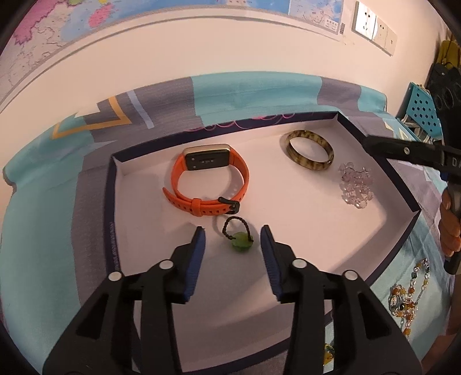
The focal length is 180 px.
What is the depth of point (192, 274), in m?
0.079
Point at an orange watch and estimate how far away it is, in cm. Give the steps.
Position in the image: (209, 156)
Opposite edges: (174, 163), (244, 195)
Apparent size = √((244 - 174)² + (195 - 163)²) = 77 px
Real size ≈ 6.5 cm
Depth = focal length × real size / apparent size = 180 × 6.5 / 77 = 15.2 cm
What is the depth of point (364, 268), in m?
0.114
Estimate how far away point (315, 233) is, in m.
0.136
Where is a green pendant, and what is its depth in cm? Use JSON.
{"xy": [241, 242], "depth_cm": 12.3}
